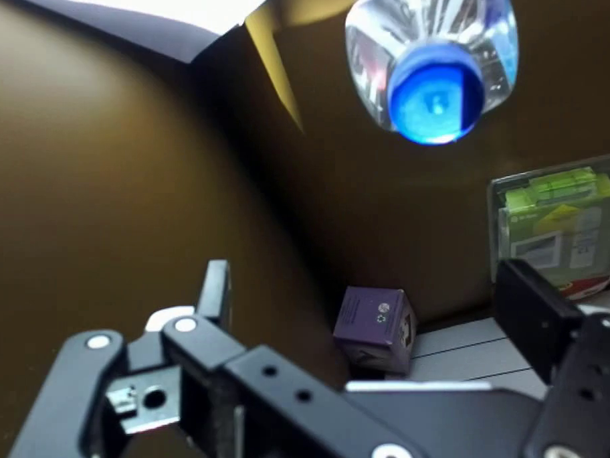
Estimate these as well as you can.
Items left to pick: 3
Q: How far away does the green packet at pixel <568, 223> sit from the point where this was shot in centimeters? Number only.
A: 37.5
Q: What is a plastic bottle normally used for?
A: It is normally used for holding liquids such as drinking water.
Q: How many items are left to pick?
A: There are 3 items left to pick.
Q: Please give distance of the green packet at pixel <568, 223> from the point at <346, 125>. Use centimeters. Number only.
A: 17.9
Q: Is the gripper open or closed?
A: It is open.
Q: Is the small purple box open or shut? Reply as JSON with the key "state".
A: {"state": "shut"}
